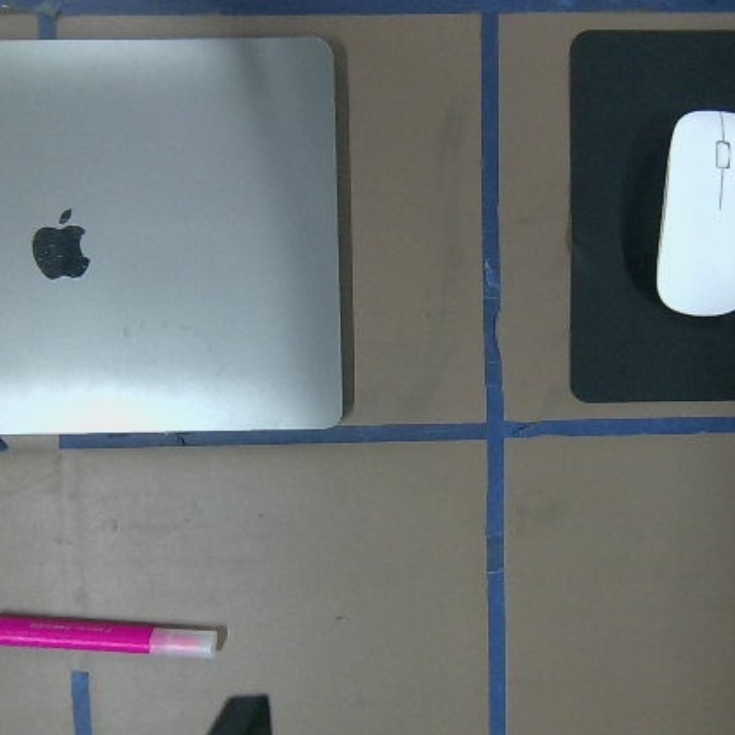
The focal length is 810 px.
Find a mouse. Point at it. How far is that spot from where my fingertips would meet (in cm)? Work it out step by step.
Where the fingertips would meet: at (511, 708), depth ≈ 16.0 cm
Mouse: at (720, 165), depth ≈ 44.0 cm
Ahead = object depth - fingertip depth = 44.0 - 16.0 = 28.0 cm
Right of the fingertips ≈ 13.4 cm
Down from the fingertips ≈ -19.4 cm
Total distance = sqrt(ahead^2 + right^2 + down^2) = sqrt(28.0^2 + 13.4^2 + (-19.4)^2) = 36.6 cm
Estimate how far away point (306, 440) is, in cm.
46.9
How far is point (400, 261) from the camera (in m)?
0.462
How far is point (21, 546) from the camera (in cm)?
46.9
